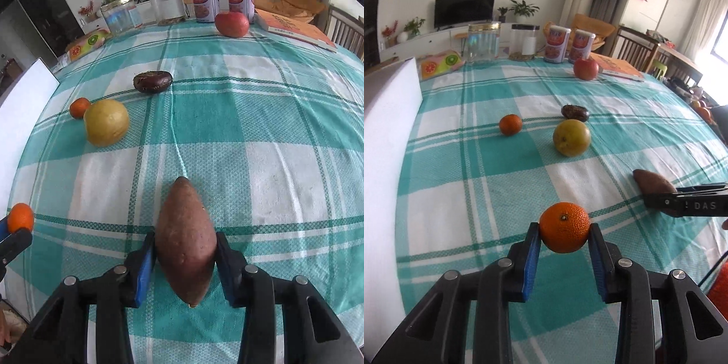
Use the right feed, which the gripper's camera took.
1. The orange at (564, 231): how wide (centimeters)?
About 3.2 cm.
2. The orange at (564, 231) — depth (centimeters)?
About 10.6 cm.
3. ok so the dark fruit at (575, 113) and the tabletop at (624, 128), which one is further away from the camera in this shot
The tabletop.
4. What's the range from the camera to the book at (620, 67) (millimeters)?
About 531 mm.
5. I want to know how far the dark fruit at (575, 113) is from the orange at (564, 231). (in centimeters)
About 21.3 cm.
